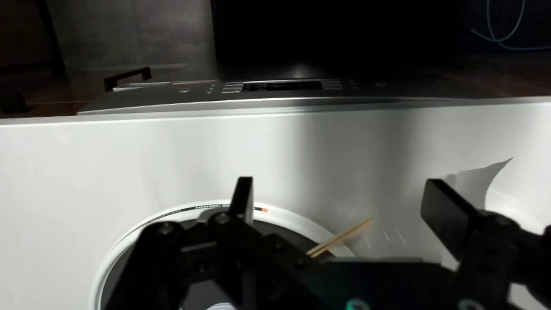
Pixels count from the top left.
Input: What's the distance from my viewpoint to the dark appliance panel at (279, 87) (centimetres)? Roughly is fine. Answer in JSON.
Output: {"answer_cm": 50}
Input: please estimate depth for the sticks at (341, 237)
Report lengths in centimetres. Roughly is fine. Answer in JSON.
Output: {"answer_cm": 47}
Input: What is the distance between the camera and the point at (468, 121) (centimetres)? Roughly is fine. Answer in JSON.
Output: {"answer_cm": 41}
